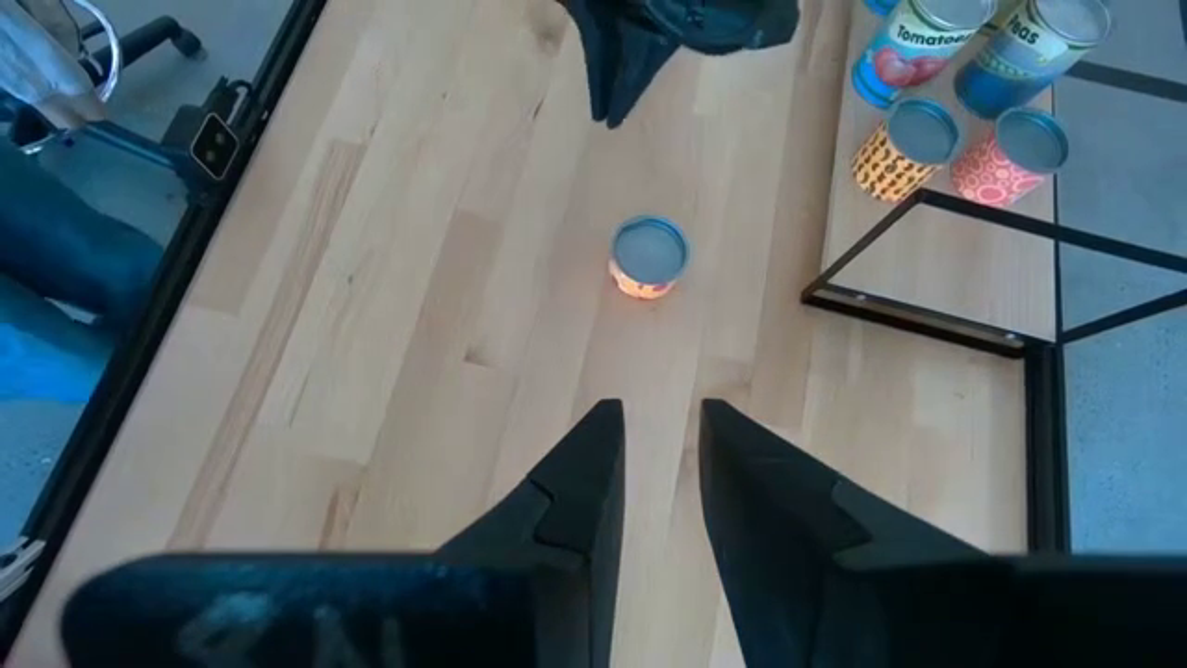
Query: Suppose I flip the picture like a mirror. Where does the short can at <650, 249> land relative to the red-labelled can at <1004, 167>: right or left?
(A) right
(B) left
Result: A
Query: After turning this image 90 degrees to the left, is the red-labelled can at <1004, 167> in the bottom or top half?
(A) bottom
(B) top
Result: B
